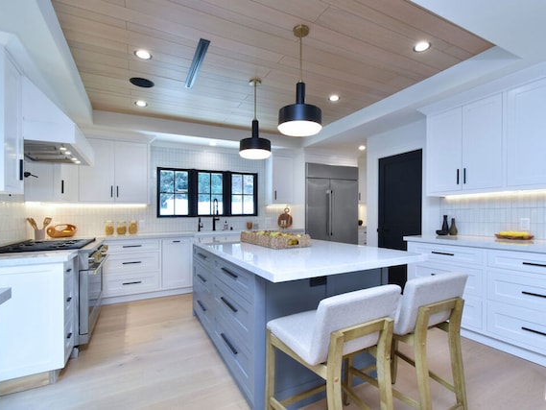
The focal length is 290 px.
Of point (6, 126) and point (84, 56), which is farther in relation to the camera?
point (84, 56)

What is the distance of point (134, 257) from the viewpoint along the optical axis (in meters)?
4.06

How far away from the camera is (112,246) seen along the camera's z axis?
12.9ft

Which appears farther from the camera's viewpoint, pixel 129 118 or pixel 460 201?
pixel 129 118

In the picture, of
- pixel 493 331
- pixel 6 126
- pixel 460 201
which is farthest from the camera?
pixel 460 201

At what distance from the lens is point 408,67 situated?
260 centimetres

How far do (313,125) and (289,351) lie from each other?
1.44 m

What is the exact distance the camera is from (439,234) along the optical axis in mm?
3185

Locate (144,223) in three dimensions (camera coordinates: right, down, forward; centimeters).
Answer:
(-198, 28, 456)

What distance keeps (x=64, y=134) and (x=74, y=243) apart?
120cm

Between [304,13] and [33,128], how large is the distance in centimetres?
214

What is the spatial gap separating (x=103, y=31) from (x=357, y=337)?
2568 mm

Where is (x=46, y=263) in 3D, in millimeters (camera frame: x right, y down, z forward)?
(-1570, 407, 2078)

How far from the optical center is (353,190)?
5396 mm

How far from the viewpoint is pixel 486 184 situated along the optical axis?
268cm

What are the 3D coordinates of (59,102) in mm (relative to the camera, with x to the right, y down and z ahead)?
(-2163, -1046, 3037)

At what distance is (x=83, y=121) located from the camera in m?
3.71

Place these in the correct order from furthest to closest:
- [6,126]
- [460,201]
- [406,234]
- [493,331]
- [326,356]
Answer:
[406,234]
[460,201]
[493,331]
[6,126]
[326,356]

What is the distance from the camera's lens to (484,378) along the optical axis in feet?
6.55

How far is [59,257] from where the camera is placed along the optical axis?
2.10 meters

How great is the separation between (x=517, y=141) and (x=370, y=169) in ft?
6.52

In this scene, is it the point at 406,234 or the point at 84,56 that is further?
the point at 406,234

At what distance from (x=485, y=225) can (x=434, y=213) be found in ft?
1.76
